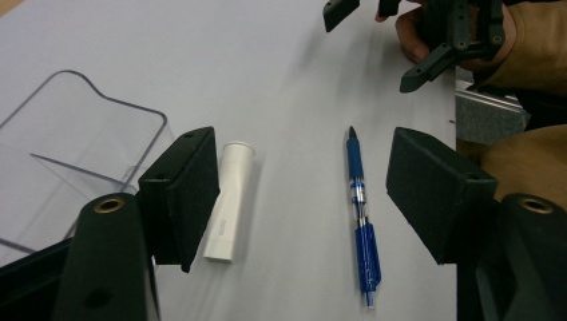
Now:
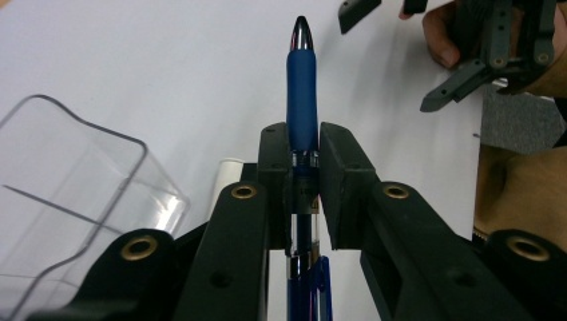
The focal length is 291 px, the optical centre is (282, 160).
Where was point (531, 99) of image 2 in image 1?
[496, 110]
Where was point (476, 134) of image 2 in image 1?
[451, 120]
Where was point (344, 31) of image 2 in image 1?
[328, 29]
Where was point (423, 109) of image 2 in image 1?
[402, 89]
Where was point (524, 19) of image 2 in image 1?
[480, 13]
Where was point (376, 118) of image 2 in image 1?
[360, 108]
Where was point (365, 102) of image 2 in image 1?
[349, 94]
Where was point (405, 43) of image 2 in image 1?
[381, 44]
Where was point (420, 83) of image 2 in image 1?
[397, 77]
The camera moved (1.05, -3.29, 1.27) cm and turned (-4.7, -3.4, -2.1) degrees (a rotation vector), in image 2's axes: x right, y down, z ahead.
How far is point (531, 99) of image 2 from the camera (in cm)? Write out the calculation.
Same point in image 1: (496, 110)
Lens distortion: small
Corrected for the turn = (496, 110) rotated by (4.7, 3.4, 2.1) degrees = (530, 91)
Shift in y = 91 − 99 = -8 px, too small to triangulate
Estimated depth ≈ 110.3 cm
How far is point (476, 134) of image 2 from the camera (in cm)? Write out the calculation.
Same point in image 1: (451, 120)
Lens distortion: small
Corrected for the turn = (451, 120) rotated by (4.7, 3.4, 2.1) degrees = (480, 100)
Shift in y = 100 − 134 = -34 px
Pixels from centre = 100 − 160 = -60 px
Depth = (focal length × move down − pixels from centre × move ahead) ÷ shift = (291 × (-3.29) − (-60) × 1.27) ÷ (-34) = (-957.39 − (-76.2)) ÷ (-34) = -881.19 ÷ (-34) = 25.9 cm
